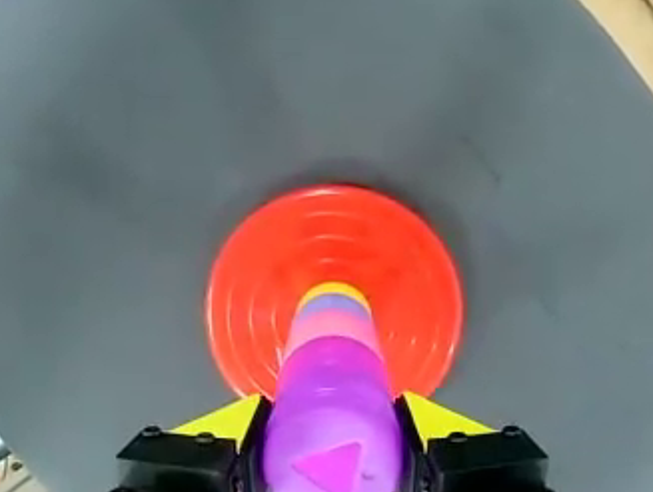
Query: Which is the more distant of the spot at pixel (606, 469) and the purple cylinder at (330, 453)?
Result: spot at pixel (606, 469)
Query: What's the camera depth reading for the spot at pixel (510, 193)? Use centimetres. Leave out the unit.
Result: 27.9
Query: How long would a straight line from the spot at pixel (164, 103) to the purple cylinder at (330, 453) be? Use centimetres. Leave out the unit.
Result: 28.5
